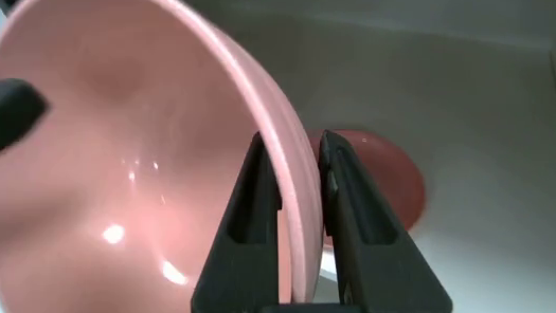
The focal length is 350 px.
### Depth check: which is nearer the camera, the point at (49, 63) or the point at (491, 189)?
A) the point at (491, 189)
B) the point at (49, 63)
B

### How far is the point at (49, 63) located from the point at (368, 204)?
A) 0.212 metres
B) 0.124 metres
B

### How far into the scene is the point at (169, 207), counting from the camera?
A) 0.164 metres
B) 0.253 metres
A

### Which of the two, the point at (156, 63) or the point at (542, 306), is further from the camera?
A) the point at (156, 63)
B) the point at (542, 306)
B

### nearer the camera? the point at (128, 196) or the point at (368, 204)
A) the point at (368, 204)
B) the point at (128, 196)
A

